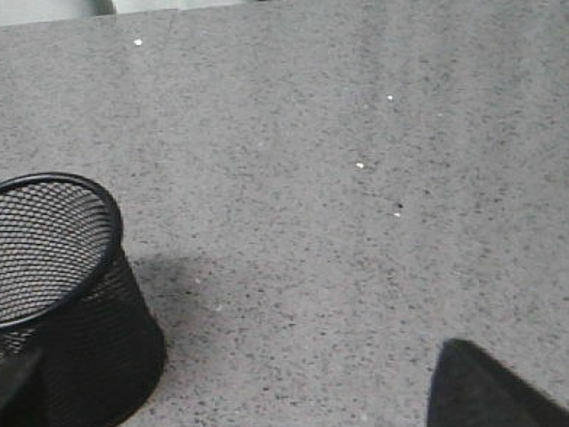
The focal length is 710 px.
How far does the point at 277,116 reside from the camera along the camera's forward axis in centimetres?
50.0

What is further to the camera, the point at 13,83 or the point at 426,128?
the point at 13,83

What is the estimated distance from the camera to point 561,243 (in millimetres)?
389

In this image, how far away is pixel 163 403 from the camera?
349mm

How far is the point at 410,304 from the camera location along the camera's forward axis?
1.222 ft

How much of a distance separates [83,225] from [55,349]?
2.88 inches

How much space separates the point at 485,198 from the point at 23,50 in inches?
16.48

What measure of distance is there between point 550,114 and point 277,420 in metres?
0.266

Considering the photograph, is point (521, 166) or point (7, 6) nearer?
point (521, 166)

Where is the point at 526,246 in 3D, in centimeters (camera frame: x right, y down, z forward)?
(12.8, 1.7, 39.0)

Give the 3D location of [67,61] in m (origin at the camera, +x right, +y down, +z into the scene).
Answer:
(-0.183, -0.128, 0.591)

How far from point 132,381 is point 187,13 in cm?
38.0

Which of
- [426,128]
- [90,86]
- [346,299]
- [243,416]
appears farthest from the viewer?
[90,86]

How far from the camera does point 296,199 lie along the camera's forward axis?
43.9 cm

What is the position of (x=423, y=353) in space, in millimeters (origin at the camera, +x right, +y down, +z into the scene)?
(67, 68, 351)

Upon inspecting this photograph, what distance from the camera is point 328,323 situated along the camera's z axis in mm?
371

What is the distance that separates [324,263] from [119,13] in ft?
1.225

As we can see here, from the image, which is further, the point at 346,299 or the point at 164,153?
the point at 164,153

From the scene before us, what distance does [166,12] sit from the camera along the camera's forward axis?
0.624 metres

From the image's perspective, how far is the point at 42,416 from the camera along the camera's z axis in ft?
0.344

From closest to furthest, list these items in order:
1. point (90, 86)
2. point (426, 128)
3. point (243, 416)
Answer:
point (243, 416)
point (426, 128)
point (90, 86)

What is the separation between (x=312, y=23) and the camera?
579 mm

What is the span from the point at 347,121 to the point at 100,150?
6.90 inches
